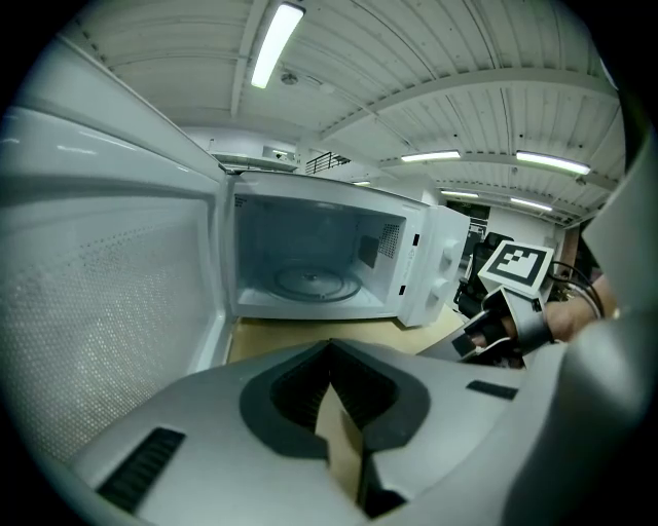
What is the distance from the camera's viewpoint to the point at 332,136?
272.7 centimetres

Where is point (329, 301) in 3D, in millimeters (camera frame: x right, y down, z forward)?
(1, 73, 296)

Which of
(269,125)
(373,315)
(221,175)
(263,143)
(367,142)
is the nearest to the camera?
(221,175)

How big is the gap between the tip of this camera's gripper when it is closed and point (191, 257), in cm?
15.9

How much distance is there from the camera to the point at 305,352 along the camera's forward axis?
0.279 feet

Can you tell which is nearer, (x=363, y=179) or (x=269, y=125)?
(x=269, y=125)

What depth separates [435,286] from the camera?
265 millimetres

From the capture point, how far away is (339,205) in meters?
0.232

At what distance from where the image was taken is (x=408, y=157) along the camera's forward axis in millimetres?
2650

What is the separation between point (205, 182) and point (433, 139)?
3.942 meters

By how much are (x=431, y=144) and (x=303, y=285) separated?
4.049 metres

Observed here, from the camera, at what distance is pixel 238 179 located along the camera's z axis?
18.4cm

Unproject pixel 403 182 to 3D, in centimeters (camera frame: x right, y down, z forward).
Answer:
(240.7, -263.9, 439.0)

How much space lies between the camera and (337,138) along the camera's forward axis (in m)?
2.999

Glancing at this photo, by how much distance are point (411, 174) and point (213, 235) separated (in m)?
5.617

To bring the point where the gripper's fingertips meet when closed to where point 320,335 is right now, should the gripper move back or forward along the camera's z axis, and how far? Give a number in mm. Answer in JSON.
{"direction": "forward", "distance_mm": 159}

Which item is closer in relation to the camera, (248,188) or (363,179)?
(248,188)

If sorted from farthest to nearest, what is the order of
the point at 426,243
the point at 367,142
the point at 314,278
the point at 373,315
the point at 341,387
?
the point at 367,142
the point at 314,278
the point at 373,315
the point at 426,243
the point at 341,387

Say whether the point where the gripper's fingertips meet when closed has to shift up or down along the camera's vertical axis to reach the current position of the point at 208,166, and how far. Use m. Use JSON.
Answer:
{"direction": "up", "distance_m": 0.148}

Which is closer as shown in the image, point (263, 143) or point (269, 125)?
point (269, 125)

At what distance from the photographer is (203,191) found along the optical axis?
11.7 cm

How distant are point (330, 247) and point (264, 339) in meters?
0.334

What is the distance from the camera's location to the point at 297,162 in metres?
2.757

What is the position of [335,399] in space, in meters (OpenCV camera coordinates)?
(0.009, 0.169, 0.157)

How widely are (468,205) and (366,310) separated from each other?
6500 mm

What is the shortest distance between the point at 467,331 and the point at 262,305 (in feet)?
0.937

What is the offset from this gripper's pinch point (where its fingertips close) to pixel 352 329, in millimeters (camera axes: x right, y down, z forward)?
(39, 77, 185)
